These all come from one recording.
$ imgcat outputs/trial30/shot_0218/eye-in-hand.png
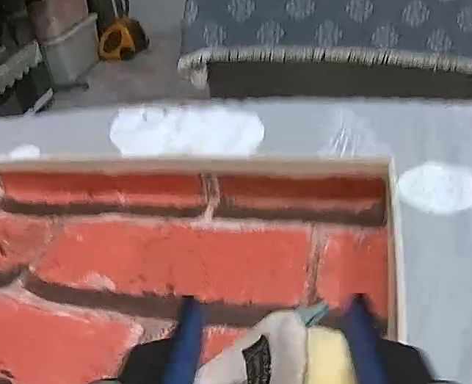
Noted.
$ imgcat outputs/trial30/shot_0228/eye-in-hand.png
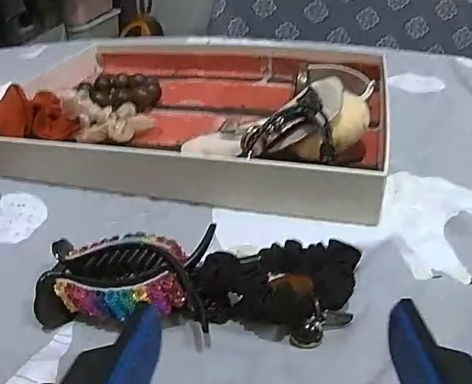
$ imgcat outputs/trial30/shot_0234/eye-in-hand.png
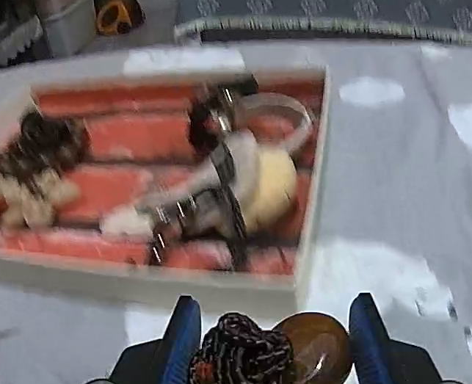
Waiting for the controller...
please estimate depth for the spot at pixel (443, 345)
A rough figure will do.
0.20 m
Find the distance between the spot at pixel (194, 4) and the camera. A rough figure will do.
1.45 m
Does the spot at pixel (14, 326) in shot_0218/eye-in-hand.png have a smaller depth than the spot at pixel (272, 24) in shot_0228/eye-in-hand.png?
Yes
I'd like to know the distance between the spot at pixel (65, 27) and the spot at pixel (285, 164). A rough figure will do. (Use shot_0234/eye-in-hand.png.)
2.89 m
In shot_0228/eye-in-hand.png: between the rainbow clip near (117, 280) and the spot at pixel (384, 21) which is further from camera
The spot at pixel (384, 21)
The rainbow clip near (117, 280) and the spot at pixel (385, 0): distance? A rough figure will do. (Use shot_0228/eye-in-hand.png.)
1.50 m
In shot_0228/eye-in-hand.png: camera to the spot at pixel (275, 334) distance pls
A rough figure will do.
0.19 m
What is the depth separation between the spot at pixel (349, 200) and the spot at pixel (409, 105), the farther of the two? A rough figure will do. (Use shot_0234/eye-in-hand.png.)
0.08 m
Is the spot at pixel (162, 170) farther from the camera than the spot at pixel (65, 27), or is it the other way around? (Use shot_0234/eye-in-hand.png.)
The spot at pixel (65, 27)
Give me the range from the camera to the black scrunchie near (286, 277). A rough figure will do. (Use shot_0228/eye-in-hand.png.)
0.19 m
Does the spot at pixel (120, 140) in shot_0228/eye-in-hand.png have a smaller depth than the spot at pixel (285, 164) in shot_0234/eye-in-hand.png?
No
